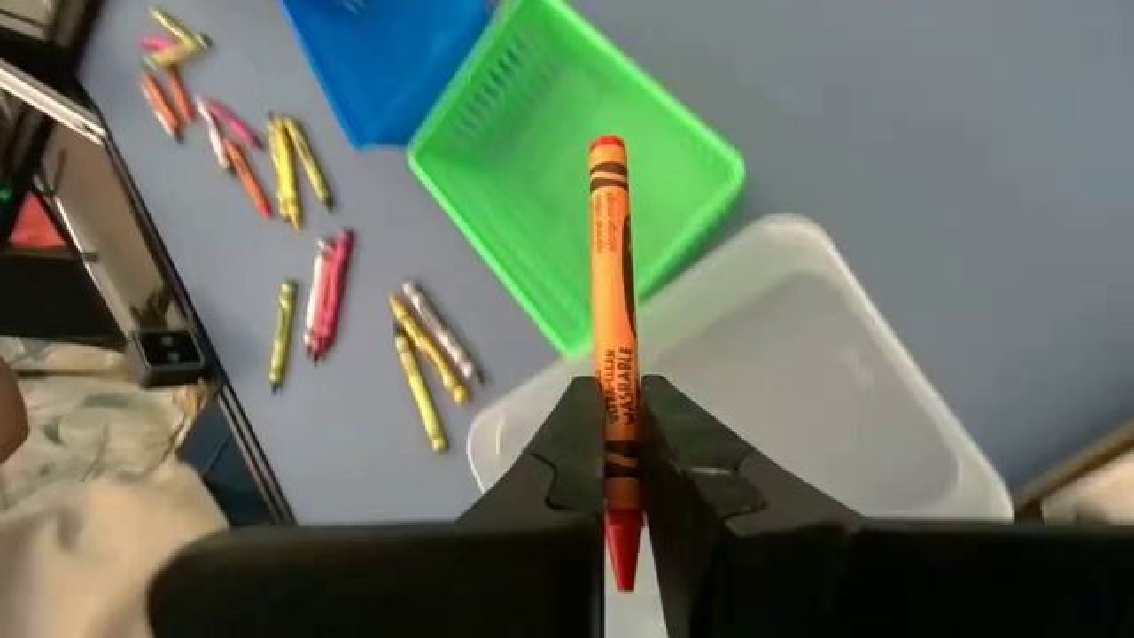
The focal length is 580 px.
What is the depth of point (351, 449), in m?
0.414
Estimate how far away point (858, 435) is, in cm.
24.5
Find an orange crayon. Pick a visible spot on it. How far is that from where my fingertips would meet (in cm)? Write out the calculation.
Where the fingertips would meet: pixel (621, 416), depth ≈ 10.9 cm
Orange crayon: pixel (612, 257), depth ≈ 11.2 cm
Ahead = object depth − fingertip depth = 11.2 − 10.9 = 0.3 cm
Right of the fingertips ≈ -0.1 cm
Down from the fingertips ≈ -3.0 cm
Total distance = √(ahead² + right² + down²) = √(0.3² + (-0.1)² + (-3.0)²) = 3.0 cm
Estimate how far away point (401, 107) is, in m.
0.316
